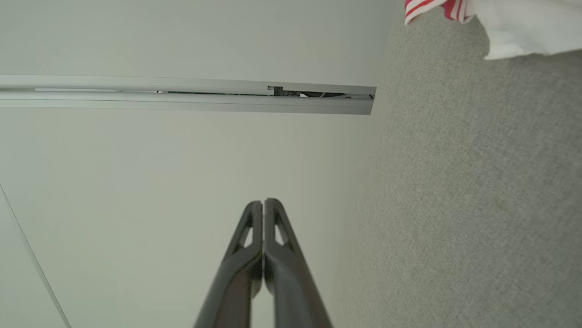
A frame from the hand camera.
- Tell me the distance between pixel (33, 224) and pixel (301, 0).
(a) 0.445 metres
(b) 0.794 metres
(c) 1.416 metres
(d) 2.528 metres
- b
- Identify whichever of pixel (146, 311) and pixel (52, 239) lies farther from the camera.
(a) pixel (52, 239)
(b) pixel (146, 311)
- b
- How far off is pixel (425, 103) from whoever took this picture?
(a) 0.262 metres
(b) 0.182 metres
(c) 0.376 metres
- a
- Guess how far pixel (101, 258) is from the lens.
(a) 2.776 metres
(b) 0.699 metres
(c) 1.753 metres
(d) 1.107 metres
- b
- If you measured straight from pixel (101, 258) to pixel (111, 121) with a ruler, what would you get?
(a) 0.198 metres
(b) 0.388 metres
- b
